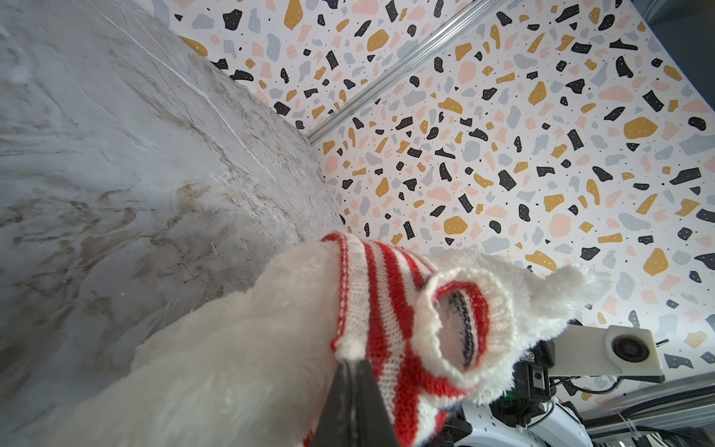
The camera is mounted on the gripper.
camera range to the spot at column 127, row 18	364 mm.
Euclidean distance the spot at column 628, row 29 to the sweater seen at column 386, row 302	1052 mm.
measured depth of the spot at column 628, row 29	664 mm.
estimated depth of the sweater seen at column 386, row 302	104 mm.
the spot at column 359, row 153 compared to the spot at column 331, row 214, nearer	The spot at column 331, row 214.
